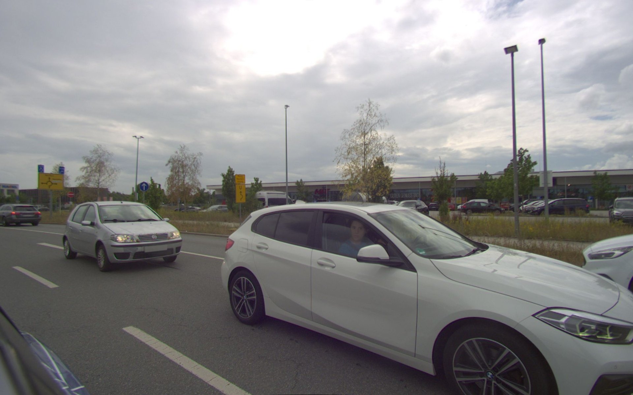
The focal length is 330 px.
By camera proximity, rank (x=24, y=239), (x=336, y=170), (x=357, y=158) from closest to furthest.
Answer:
(x=24, y=239), (x=357, y=158), (x=336, y=170)

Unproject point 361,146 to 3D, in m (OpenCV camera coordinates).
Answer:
(2.80, -2.70, 18.36)

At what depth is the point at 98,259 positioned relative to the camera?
8.36 m

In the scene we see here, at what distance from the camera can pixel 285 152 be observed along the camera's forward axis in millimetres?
30806

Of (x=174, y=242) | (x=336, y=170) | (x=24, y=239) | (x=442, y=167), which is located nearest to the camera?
(x=174, y=242)

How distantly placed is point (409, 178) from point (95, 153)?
5161 cm

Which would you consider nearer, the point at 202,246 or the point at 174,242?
the point at 174,242

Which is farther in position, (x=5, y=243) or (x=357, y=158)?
(x=357, y=158)

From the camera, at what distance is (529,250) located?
321 centimetres

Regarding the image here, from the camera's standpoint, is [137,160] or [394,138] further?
[137,160]

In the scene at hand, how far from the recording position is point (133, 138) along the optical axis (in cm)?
4383

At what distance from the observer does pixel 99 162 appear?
3769 centimetres

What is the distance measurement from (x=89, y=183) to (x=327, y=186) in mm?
46355

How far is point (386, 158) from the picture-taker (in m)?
18.0

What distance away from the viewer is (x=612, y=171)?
175 feet

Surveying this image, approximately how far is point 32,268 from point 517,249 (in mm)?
9445

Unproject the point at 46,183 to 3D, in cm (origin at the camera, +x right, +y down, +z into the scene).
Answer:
(-2278, -110, 2830)

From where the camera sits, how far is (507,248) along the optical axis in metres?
3.20

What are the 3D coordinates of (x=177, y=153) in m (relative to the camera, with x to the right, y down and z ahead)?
(-11.78, -3.65, 28.90)

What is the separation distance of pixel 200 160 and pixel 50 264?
23.6m

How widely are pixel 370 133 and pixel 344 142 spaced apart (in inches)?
63.6

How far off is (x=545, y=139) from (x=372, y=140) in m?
9.84

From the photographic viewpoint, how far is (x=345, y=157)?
18660 millimetres
